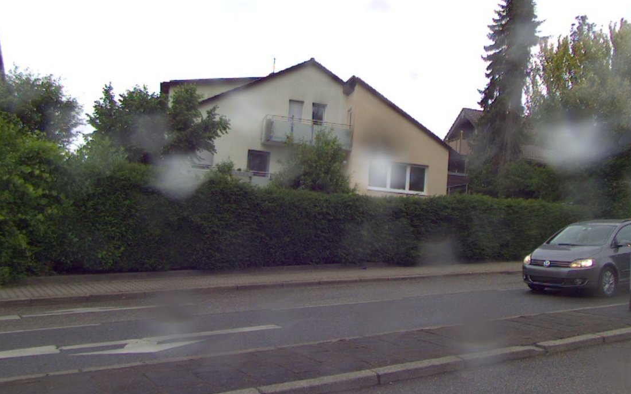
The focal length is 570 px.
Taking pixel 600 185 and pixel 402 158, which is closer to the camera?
pixel 600 185

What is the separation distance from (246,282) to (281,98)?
57.9 ft

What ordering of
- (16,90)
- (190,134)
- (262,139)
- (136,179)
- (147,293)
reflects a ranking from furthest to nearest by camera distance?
(262,139)
(190,134)
(16,90)
(136,179)
(147,293)

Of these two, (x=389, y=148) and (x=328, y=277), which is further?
(x=389, y=148)

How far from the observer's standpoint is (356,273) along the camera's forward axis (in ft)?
49.8

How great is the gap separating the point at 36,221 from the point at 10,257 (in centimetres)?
96

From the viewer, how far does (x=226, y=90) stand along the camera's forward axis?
2878 centimetres

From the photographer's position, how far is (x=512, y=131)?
1219 inches

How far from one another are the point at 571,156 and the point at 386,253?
11700 mm

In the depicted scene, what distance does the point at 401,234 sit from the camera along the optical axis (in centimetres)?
1850

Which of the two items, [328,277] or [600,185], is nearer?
[328,277]

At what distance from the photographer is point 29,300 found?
10512mm

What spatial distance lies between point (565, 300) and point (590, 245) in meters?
2.16

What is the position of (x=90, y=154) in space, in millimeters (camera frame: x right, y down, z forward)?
(-5578, -1014, 13795)

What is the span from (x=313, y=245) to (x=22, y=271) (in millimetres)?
7852

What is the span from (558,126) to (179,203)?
2287cm

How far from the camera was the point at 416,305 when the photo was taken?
390 inches

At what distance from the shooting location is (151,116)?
77.5 ft

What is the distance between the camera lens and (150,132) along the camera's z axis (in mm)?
23233

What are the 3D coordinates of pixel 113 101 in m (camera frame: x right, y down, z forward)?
(-8.44, -3.83, 23.33)

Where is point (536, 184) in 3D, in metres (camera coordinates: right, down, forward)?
(10.45, -0.55, 27.55)

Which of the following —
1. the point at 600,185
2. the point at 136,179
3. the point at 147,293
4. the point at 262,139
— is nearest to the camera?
the point at 147,293

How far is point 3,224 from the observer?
11.8 metres
